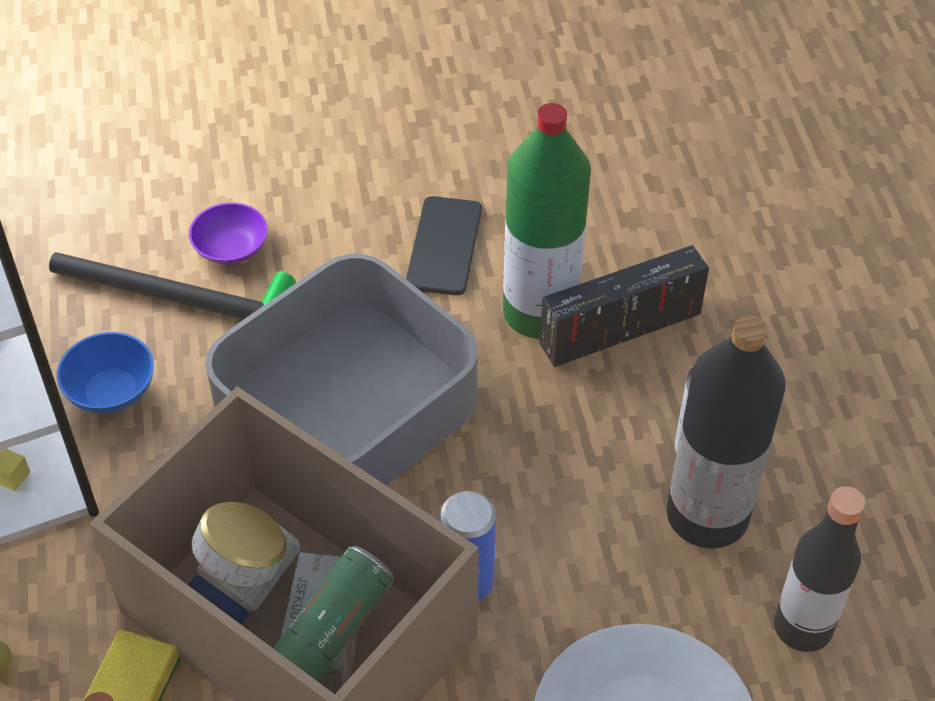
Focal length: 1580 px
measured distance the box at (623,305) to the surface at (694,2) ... 2.0 feet.
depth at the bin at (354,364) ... 5.8 feet.
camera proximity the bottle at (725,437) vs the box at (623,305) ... The bottle.
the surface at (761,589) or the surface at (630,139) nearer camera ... The surface at (761,589).
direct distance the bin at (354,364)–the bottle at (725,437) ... 1.6 feet.
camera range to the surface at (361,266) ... 5.8 feet.
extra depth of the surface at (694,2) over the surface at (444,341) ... 1.4 feet.
